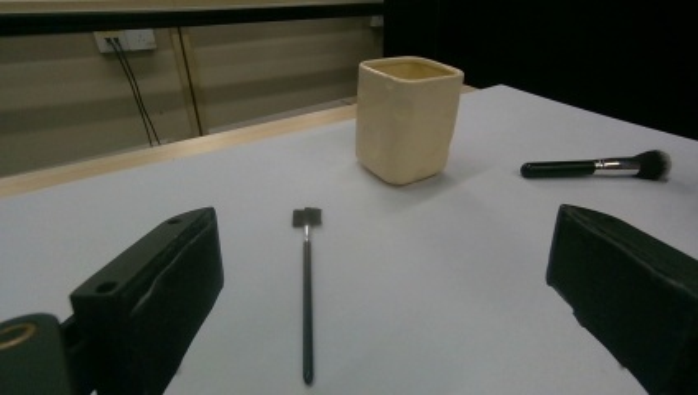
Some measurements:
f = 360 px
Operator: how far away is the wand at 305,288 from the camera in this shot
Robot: around 248 mm
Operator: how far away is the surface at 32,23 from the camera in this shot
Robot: around 770 mm
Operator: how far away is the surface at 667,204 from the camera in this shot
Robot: around 354 mm
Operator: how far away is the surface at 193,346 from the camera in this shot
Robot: around 211 mm
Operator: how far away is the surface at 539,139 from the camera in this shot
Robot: around 481 mm
